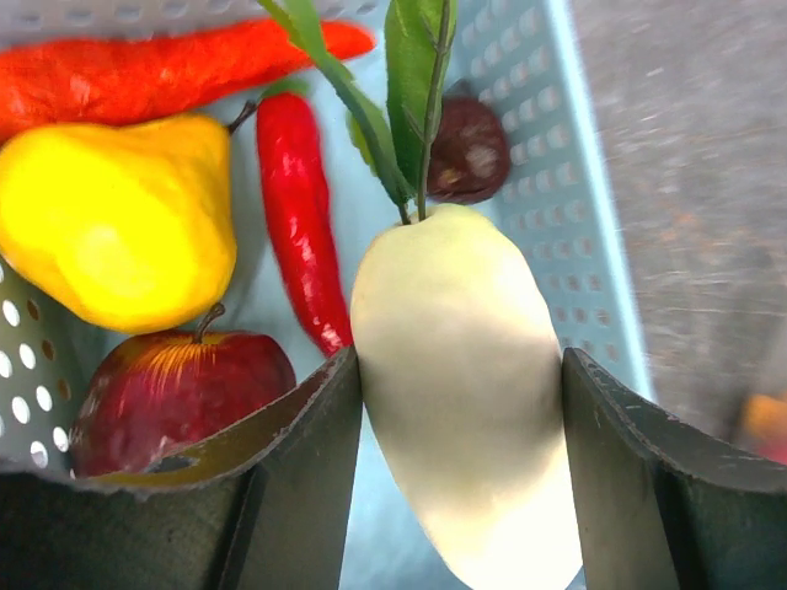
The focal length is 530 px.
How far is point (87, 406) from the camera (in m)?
0.166
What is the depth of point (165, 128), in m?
0.190
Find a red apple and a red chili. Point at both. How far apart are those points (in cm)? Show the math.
Red apple: pixel (182, 381), depth ≈ 16.3 cm
Red chili: pixel (295, 189), depth ≈ 21.1 cm
Gap in the image plane ≈ 7.1 cm
Depth gap = 21.1 - 16.3 = 4.8 cm
Straight-line distance = sqrt(gap in the image plane^2 + depth gap^2) = sqrt(7.1^2 + 4.8^2) = 8.6 cm
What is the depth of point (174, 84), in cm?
19.1
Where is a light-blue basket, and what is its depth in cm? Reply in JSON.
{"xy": [23, 353], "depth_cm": 17.1}
